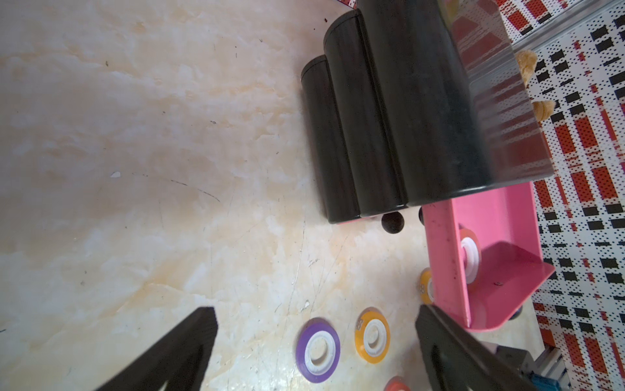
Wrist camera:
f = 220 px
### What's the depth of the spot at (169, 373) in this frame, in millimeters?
71 mm

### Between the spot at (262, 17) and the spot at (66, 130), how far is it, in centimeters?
26 cm

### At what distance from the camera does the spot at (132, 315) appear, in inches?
7 in

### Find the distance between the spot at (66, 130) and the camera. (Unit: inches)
7 in

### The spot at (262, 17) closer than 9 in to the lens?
no

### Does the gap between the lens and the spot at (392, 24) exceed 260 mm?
no

